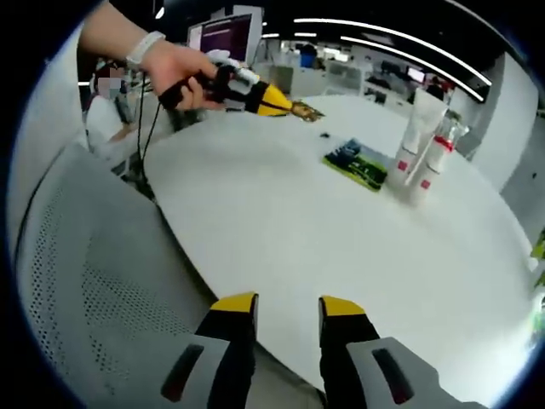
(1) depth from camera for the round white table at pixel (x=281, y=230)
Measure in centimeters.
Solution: It's 21.1 cm away.
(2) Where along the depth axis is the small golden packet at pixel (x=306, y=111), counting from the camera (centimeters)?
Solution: It's 25.0 cm away.
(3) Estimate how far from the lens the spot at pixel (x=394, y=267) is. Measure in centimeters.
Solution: 18.6 cm.
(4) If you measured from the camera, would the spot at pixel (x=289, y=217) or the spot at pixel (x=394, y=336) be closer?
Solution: Closer: the spot at pixel (x=394, y=336)
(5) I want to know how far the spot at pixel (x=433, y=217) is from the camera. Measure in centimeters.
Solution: I'd estimate 24.8 cm.
